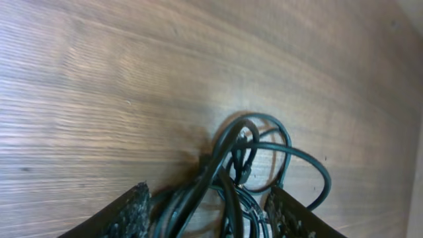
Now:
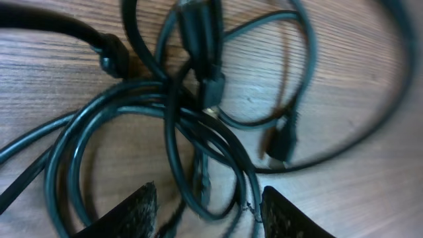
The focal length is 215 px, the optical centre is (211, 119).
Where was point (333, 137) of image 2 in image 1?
[304, 199]
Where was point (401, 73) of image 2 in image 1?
[343, 154]
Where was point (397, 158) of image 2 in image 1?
[351, 214]
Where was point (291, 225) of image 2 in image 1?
on the gripper
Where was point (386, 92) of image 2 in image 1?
[335, 167]
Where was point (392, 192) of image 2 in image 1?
out of view
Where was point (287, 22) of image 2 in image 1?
[274, 131]
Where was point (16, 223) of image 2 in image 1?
out of view
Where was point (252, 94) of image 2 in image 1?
[257, 172]
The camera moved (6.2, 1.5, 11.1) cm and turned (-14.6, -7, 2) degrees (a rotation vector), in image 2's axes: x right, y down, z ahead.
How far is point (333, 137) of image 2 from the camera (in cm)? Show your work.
Same point in image 1: (304, 199)
Lens distortion: small
Corrected for the turn = (304, 199) rotated by (14.6, 7, -2) degrees = (332, 140)
Disparity in y = 140 - 137 = 3 px, too small to triangulate
Estimated depth ≈ 23.2 cm
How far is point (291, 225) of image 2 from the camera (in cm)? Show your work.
Same point in image 1: it moves with the camera, so can't triangulate
Estimated depth ≈ 6.2 cm
